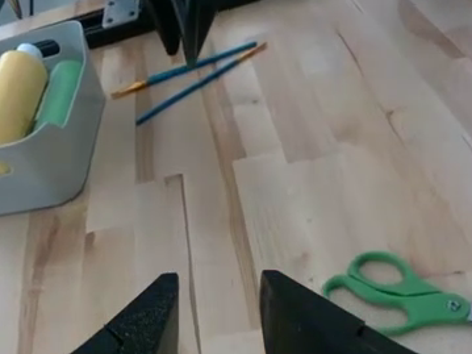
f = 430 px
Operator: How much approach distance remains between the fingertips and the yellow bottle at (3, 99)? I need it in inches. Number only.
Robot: 11.6
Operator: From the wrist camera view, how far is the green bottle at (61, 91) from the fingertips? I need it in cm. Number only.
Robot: 35.7
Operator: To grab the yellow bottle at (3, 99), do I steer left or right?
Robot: left
